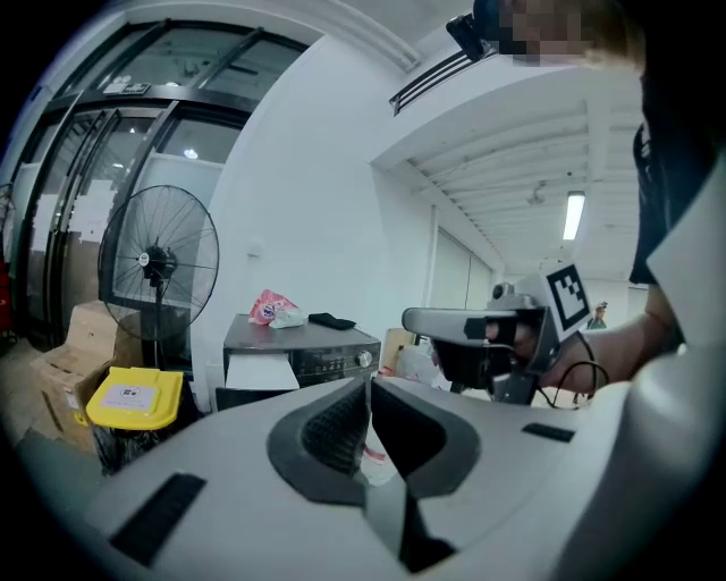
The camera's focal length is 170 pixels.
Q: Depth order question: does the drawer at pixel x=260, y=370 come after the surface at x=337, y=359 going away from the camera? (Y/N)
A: N.
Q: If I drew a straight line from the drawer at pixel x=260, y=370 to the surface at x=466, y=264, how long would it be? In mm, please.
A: 3826 mm.
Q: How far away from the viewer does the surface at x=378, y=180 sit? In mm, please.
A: 1616 mm.
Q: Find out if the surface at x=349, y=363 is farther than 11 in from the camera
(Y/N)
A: Y.
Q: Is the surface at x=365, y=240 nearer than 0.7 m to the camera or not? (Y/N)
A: N.
